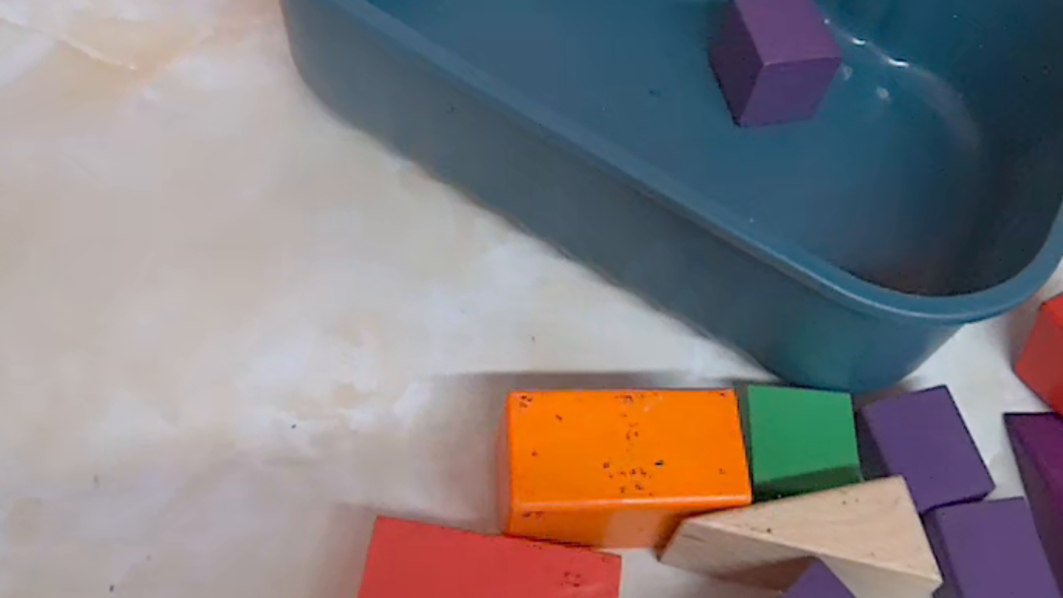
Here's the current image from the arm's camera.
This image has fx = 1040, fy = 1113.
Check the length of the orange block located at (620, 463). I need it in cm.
5.9 centimetres
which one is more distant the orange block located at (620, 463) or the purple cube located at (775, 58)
the purple cube
